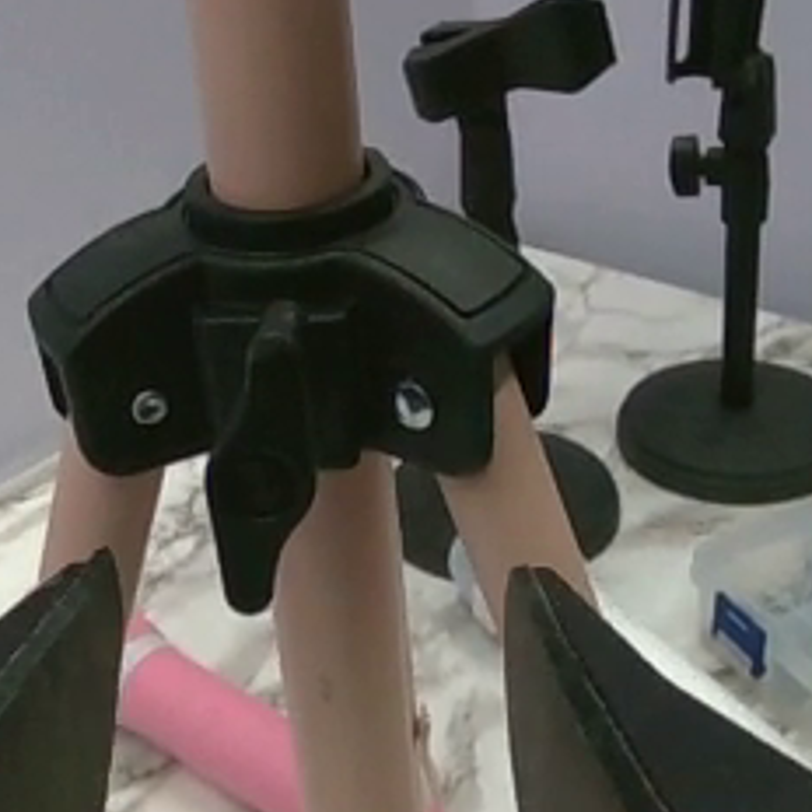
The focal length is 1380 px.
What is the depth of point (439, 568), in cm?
60.5
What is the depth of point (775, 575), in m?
0.53
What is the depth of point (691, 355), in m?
0.76
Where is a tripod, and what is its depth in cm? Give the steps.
Position in the image: (295, 323)
Opposite edges: (66, 436), (542, 379)
Span in the image = sqrt((542 - 66)**2 + (436 - 379)**2) = 479 px
True span ~ 5.7 cm
Depth = focal length * true span / span in the image = 1380 * 5.7 / 479 = 16.4 cm
